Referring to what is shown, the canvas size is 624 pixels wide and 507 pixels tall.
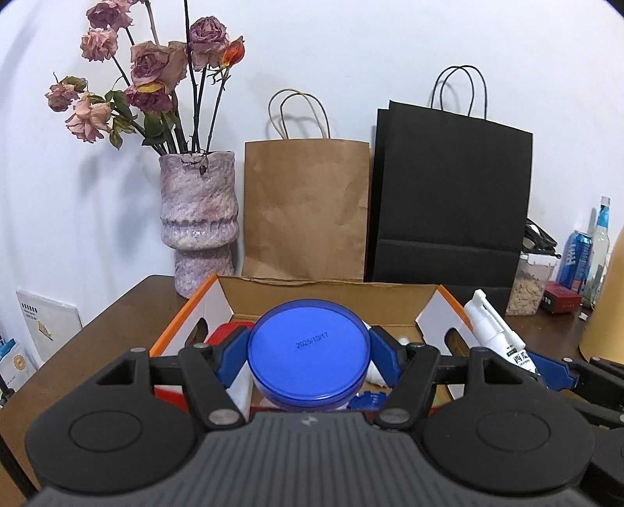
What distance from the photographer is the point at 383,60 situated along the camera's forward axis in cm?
40.4

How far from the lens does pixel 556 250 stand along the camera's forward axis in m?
0.492

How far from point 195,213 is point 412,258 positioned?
12.58 inches

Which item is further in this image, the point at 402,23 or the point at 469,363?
the point at 402,23

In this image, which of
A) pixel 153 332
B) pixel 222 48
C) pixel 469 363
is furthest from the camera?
pixel 153 332

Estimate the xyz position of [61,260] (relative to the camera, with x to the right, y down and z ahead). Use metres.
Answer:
(-0.696, 0.000, 0.589)

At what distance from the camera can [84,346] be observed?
0.974 ft

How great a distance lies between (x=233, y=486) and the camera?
0.038 meters

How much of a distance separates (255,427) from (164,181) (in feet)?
1.372

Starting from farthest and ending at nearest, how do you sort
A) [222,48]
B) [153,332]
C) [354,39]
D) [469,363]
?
1. [354,39]
2. [153,332]
3. [222,48]
4. [469,363]

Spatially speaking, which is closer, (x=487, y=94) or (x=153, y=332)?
(x=153, y=332)

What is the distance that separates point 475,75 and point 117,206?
77.5 centimetres

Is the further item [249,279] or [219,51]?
[249,279]

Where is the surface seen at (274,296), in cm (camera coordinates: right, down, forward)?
(-5.1, 5.1, 40.2)

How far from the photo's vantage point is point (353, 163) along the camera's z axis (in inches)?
16.45

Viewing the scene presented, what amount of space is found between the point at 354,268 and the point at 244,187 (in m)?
0.223

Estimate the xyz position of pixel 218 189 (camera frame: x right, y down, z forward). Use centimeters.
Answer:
(-13.5, -10.4, 40.6)

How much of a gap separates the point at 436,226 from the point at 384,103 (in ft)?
0.755

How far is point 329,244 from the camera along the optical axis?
44.2cm

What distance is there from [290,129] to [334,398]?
0.447 m

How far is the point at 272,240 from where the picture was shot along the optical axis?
46.4 cm

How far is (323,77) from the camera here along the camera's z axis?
0.425 metres

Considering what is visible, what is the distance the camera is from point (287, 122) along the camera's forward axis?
18.01 inches
